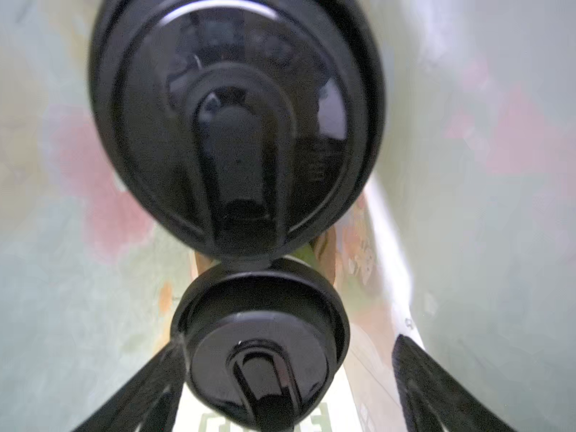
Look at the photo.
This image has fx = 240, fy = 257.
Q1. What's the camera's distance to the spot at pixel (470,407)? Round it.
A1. 3 inches

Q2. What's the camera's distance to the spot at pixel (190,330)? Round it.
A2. 4 inches

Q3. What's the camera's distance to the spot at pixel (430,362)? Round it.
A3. 3 inches

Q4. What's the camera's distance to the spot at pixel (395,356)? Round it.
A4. 4 inches

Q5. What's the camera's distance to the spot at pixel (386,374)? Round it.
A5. 10 inches

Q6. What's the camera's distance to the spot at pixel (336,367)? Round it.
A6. 5 inches

